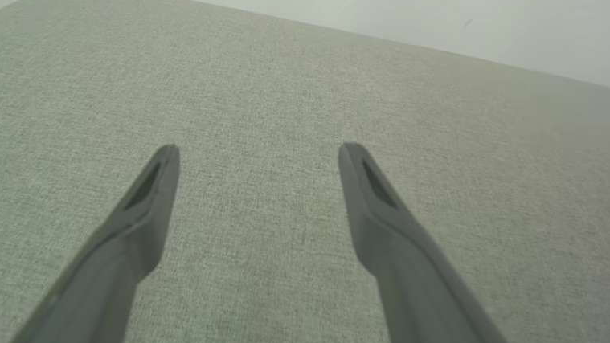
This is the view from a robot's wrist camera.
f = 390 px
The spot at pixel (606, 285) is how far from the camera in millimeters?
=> 232 millimeters.
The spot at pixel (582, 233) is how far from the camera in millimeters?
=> 254 millimeters.
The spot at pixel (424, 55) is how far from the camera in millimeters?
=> 430 millimeters.
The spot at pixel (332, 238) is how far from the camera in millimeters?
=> 209 millimeters.
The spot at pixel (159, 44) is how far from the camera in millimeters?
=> 316 millimeters.
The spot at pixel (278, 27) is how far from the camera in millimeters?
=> 407 millimeters.
